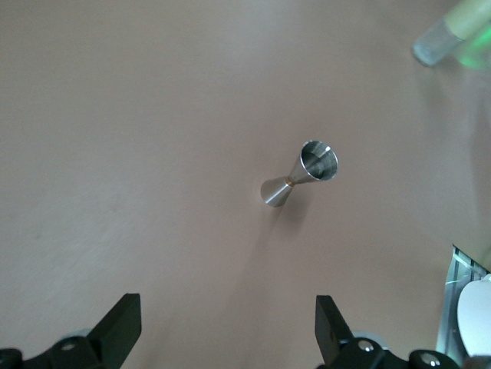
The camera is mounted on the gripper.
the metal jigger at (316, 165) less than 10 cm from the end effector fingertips no
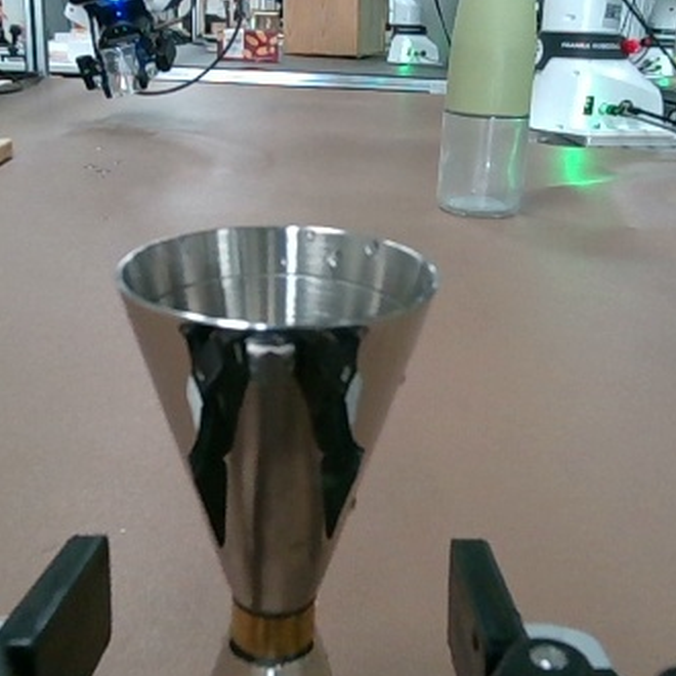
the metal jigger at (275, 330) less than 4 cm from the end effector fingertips no
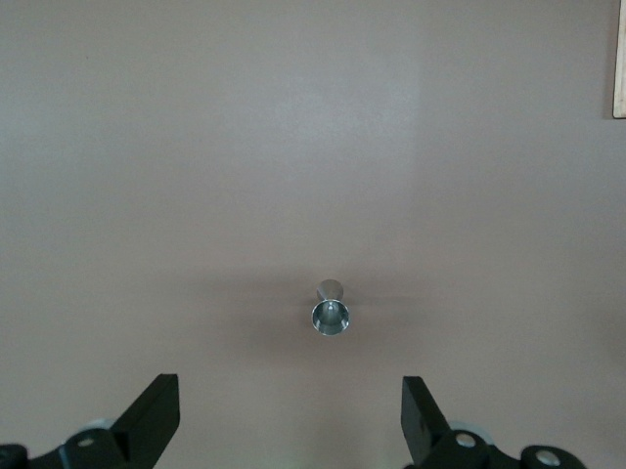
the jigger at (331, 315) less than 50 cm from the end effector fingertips yes
